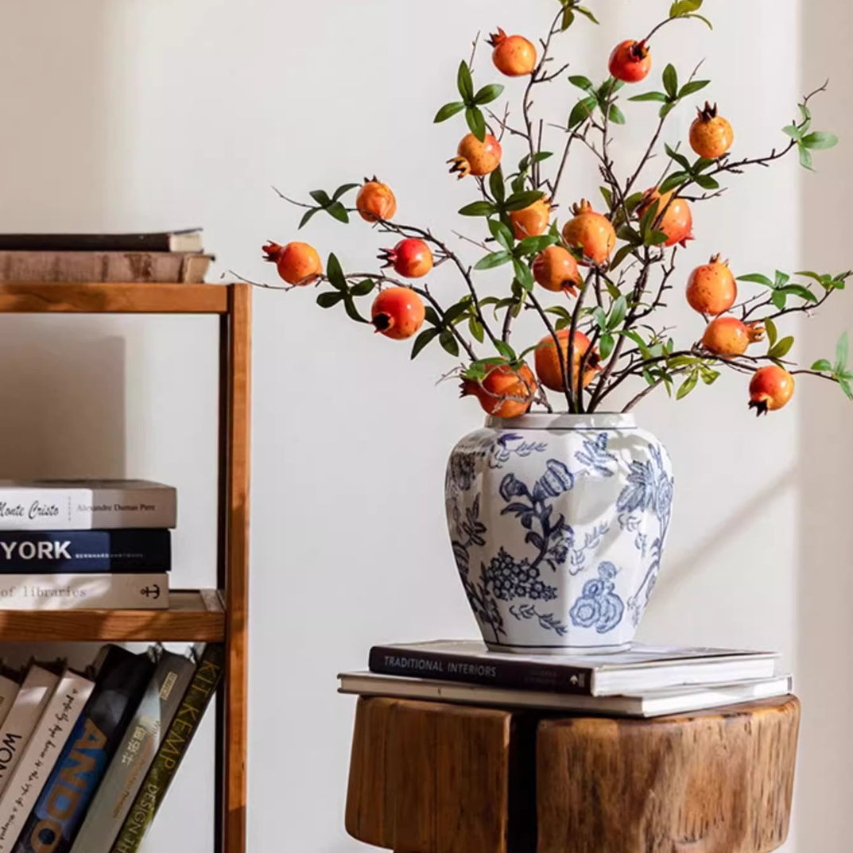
1. Length of the orange pomegranate fruit located at [502, 391]?
A: 0.07 metres
B: 0.13 metres
C: 0.18 metres
D: 0.09 metres
A
2. How far off is the blue and white porcelain vase from whoever took this picture?
A: 3.37 metres
B: 1.89 metres
C: 6.00 metres
D: 1.06 metres
B
3. Do you know how wide the orange pomegranate fruit located at [502, 391] is?
A: 0.08 metres
B: 0.05 metres
B
